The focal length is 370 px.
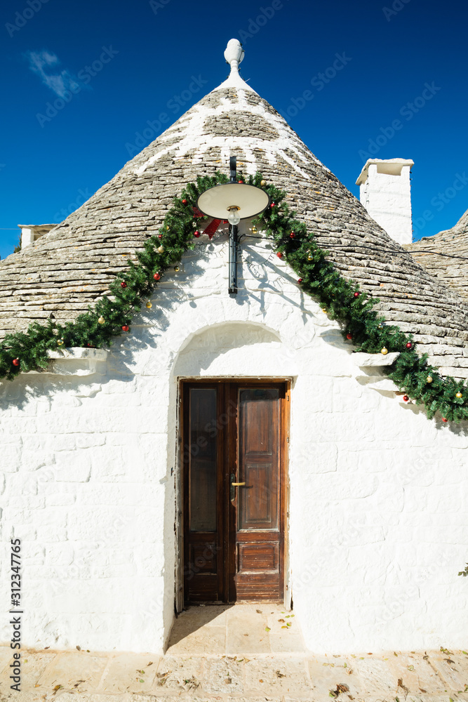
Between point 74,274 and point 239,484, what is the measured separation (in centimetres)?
294

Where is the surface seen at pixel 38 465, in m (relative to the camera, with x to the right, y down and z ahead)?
(-1.94, 1.13, 3.62)

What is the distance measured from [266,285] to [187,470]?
7.45 ft

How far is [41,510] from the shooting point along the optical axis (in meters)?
3.62

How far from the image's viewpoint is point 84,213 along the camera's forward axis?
4703 millimetres

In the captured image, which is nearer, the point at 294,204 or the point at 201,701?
the point at 201,701

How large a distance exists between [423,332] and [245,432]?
86.6 inches

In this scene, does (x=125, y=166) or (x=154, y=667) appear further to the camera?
(x=125, y=166)

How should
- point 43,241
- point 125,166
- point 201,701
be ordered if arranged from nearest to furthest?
point 201,701 → point 43,241 → point 125,166

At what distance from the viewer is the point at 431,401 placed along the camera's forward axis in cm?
354

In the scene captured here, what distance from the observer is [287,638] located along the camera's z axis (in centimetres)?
374

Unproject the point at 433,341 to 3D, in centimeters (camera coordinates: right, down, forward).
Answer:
(207, -10, 379)

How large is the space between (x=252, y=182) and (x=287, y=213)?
0.47 meters

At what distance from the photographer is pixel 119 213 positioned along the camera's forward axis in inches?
171

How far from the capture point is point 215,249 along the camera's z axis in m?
3.81

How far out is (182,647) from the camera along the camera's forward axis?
11.9 ft

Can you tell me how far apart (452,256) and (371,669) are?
6.00 metres

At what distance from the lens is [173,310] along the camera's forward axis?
3736mm

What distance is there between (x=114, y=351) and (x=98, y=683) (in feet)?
9.71

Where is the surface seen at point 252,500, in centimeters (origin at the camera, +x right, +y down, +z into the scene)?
(21, 171, 420)

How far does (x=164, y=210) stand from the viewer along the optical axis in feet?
13.7

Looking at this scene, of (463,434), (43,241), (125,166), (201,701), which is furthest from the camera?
(125,166)

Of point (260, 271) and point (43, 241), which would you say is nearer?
point (260, 271)
